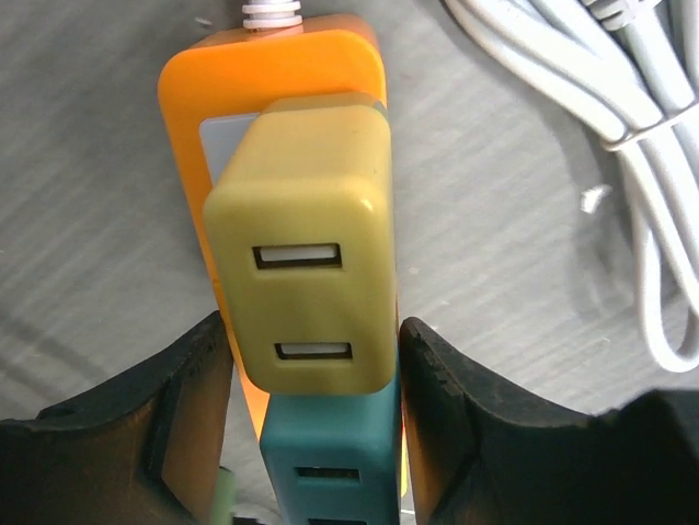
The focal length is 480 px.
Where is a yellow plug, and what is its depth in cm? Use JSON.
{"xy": [300, 246], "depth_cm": 6.9}
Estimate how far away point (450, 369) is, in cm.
9.5
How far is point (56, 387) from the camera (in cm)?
17.8
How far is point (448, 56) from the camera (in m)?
0.128
